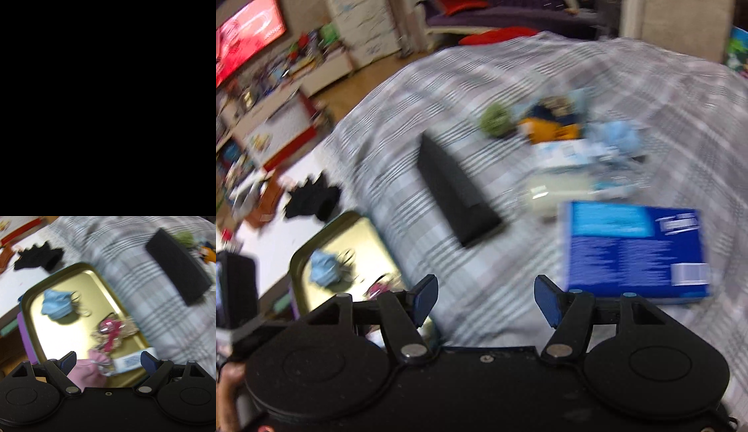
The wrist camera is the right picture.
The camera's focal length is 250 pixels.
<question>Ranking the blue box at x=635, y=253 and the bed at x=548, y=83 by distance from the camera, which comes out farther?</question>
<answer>the bed</answer>
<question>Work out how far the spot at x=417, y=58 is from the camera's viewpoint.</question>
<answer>1844 millimetres</answer>
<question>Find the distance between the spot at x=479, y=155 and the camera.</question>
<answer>370 millimetres</answer>
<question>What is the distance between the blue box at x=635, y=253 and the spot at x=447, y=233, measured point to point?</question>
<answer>215 millimetres</answer>
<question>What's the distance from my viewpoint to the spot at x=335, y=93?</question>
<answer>1761 millimetres</answer>
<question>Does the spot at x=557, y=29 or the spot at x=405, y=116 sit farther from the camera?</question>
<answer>the spot at x=557, y=29</answer>
